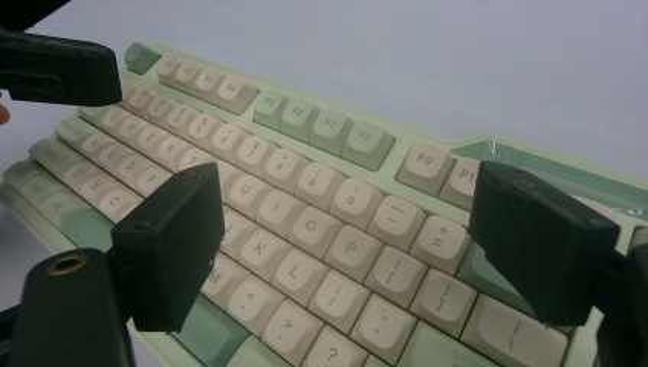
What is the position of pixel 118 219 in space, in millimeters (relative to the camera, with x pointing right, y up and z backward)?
(-99, -18, -160)

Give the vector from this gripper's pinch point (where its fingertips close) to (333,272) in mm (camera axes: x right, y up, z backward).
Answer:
(-5, -28, -14)

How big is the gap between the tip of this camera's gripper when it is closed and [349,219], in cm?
2.4

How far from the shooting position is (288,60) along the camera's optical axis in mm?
248

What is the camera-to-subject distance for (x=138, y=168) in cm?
17.5

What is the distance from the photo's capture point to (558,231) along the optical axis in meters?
0.067

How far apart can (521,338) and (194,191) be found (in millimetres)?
104

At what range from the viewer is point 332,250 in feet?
0.425

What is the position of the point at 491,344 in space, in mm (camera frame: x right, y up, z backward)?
(52, -50, -102)

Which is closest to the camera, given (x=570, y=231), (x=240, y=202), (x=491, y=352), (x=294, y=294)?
(x=570, y=231)

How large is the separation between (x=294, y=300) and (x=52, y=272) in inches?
3.14

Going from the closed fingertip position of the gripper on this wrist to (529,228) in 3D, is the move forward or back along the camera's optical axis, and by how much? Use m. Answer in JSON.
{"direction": "back", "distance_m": 0.038}

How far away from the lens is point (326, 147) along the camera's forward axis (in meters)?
0.156

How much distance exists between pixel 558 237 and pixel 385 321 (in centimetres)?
6.3

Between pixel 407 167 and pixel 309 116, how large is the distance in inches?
2.10

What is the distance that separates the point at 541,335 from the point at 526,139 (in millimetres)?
109

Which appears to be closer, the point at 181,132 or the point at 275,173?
the point at 275,173

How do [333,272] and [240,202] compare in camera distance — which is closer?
[333,272]

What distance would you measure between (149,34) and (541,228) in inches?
13.89

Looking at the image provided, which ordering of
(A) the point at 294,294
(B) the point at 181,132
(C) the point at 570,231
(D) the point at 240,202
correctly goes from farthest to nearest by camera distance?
(B) the point at 181,132 > (D) the point at 240,202 > (A) the point at 294,294 > (C) the point at 570,231

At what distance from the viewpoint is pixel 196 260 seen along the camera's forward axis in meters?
0.079

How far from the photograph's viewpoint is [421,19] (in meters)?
0.242

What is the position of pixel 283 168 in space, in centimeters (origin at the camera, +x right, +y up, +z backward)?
(-1.8, 0.6, -15.1)

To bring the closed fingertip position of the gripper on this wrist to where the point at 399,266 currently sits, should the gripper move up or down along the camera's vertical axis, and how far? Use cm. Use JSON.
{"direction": "down", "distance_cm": 2.4}

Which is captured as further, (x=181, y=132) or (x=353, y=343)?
(x=181, y=132)

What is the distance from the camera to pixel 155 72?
222mm

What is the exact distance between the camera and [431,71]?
0.213 metres
